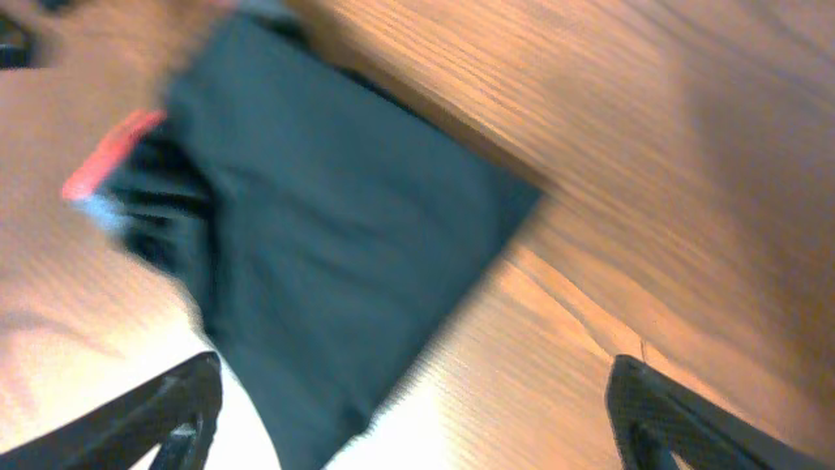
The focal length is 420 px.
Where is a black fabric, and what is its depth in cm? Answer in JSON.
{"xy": [326, 219], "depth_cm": 24.4}
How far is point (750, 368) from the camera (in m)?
0.246
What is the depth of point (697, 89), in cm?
26.4
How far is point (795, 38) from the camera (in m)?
0.260
